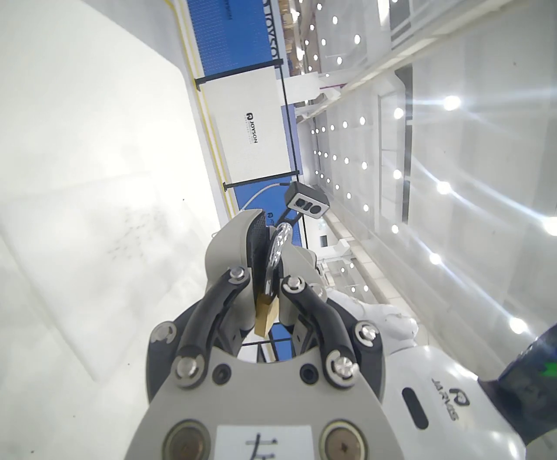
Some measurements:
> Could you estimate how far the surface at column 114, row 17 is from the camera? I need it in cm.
123.2 centimeters
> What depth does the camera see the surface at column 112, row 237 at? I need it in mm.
263 millimeters
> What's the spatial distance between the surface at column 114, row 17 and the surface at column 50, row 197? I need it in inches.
76.0 inches
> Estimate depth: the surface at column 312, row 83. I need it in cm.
590.9 centimeters
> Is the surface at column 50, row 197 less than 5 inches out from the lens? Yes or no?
no
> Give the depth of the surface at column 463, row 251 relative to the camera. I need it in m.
4.162 meters
